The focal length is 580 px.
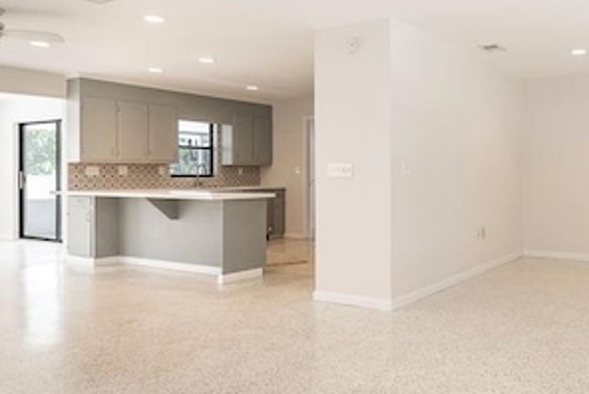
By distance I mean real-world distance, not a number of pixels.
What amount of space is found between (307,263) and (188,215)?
150cm

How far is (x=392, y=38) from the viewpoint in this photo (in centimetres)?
443

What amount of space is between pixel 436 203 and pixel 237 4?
7.76ft

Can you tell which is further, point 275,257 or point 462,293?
point 275,257

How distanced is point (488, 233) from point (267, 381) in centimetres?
368

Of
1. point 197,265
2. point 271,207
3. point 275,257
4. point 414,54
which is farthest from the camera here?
point 271,207

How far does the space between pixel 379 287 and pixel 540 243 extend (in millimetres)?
3317

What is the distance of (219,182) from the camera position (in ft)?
32.4

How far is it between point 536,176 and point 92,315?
504 cm

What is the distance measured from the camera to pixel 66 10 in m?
4.70

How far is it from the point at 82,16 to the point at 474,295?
12.8ft

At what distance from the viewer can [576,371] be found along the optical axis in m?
3.07

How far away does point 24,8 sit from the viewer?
4.70m

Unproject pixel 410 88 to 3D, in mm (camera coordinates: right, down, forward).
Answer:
(971, -900, 4681)

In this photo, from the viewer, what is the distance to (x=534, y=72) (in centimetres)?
637

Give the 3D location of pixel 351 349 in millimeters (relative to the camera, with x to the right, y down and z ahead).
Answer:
(380, 943, 3719)

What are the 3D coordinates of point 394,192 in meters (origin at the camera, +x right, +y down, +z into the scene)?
(0.81, -0.04, 4.55)

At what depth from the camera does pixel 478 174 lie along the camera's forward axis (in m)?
5.88

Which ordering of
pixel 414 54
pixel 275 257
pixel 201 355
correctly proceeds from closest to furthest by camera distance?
pixel 201 355 < pixel 414 54 < pixel 275 257

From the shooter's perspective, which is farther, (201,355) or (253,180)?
(253,180)

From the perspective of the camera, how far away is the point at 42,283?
647 cm

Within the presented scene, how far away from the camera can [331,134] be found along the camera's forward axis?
486cm

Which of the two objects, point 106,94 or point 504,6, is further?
point 106,94
